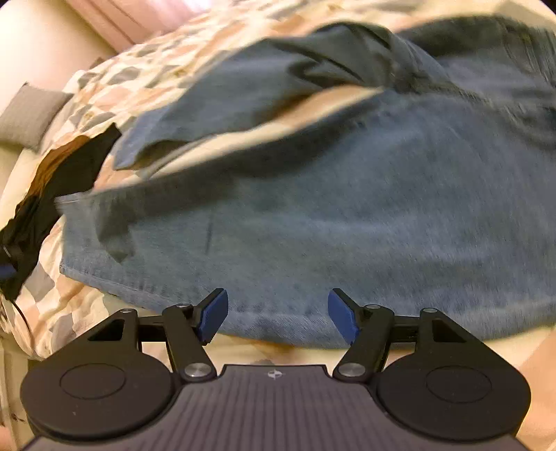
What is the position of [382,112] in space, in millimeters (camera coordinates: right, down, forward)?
(113, -126, 234)

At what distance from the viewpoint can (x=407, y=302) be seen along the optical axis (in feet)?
0.553

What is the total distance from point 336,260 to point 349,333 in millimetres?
113

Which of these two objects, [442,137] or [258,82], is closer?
[442,137]

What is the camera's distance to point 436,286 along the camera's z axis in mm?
163

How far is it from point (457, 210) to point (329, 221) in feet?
0.371

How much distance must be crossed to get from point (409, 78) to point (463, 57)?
0.470 feet

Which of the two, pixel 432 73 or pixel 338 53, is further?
pixel 338 53

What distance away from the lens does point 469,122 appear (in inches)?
7.34

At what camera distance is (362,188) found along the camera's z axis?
0.714ft

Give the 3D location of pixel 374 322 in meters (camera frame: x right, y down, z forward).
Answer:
(0.034, 0.031, 0.081)

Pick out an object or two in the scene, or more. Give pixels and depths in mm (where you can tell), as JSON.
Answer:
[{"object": "dark garment", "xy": [70, 173], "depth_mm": 557}, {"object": "checkered bedspread", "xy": [115, 90], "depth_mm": 734}, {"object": "grey pillow", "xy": [28, 118]}]

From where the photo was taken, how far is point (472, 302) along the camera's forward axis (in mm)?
143

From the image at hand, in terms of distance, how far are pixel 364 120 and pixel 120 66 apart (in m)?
1.139

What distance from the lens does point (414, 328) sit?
7.8 centimetres

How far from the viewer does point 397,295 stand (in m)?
0.174

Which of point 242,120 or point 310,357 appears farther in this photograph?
point 242,120

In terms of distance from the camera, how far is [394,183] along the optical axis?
0.206 meters
